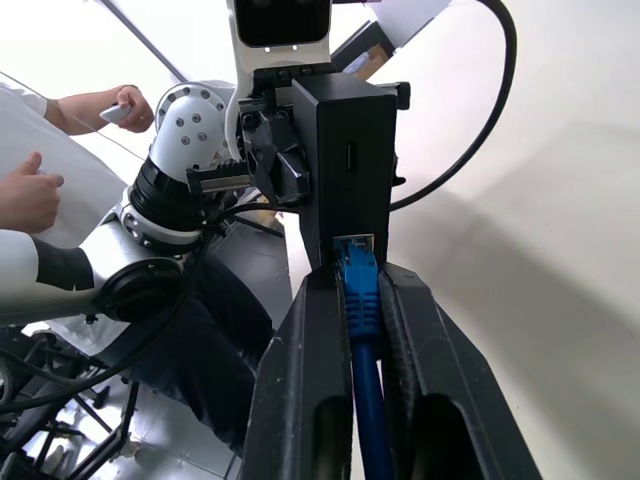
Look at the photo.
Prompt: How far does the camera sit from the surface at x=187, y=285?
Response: 12.2 in

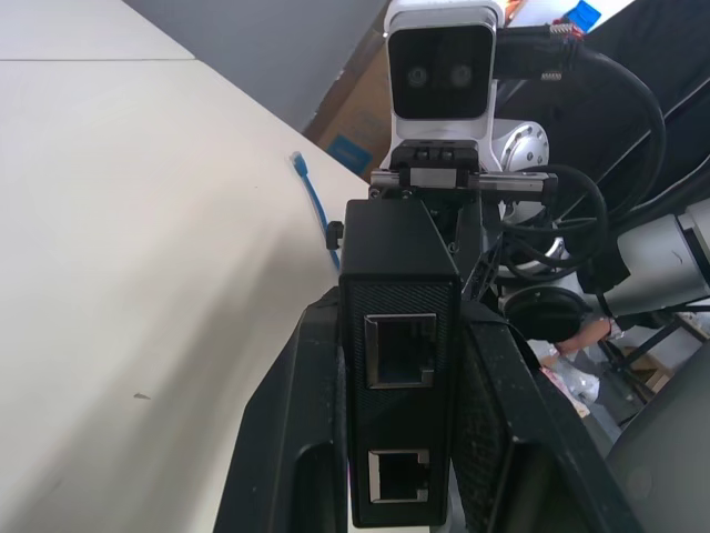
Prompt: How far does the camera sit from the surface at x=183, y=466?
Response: 7.8 in

